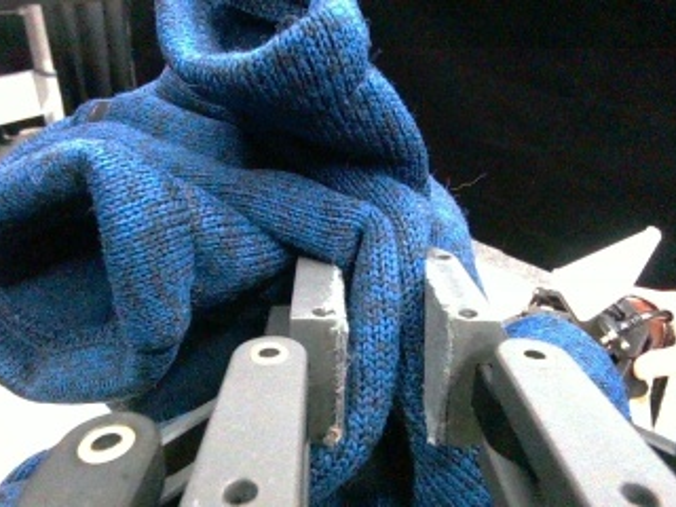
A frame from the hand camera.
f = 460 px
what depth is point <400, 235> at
approximately 3.8 inches

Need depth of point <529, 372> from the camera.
approximately 2.6 inches

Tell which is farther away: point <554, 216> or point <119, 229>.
point <554, 216>

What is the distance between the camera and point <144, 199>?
approximately 3.2 inches

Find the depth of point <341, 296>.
approximately 3.4 inches

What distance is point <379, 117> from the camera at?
approximately 3.6 inches

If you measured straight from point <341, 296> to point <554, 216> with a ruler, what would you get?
approximately 42.0 inches

